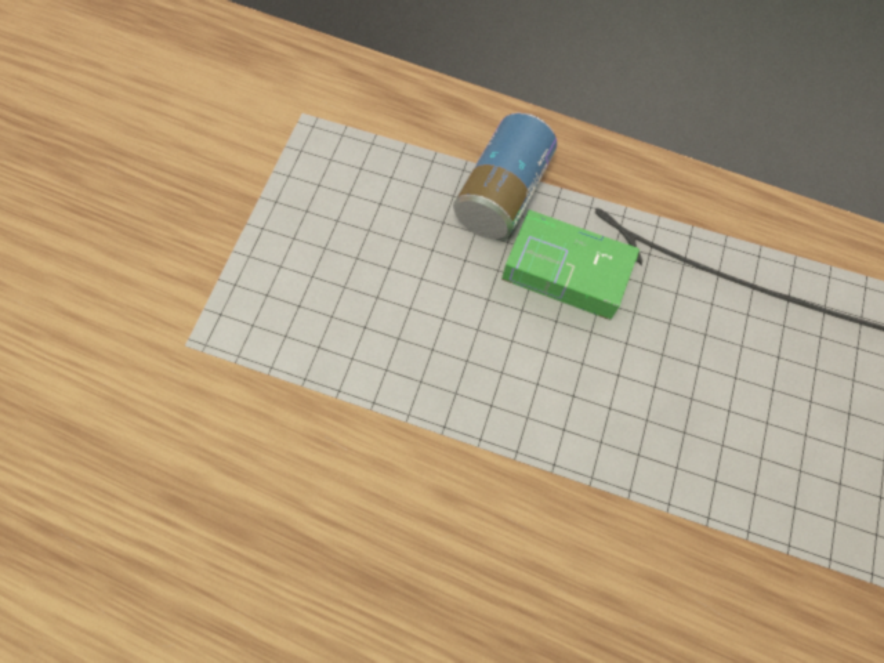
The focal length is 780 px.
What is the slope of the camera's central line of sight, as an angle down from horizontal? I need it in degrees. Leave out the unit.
66
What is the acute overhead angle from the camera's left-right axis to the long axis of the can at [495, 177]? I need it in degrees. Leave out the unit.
64
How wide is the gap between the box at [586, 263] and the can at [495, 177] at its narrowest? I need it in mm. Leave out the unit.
4
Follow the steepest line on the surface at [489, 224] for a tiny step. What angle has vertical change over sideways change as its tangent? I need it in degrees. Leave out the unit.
90
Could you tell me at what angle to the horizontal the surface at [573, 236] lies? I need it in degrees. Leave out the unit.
0
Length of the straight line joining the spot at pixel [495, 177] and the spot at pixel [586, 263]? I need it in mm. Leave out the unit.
123
